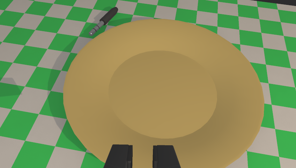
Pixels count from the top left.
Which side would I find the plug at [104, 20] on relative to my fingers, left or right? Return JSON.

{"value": "left"}

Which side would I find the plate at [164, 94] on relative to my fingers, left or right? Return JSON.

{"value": "right"}

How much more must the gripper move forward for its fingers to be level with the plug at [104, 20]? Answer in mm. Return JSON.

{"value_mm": 249}

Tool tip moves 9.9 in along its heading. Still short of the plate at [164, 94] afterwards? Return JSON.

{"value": false}

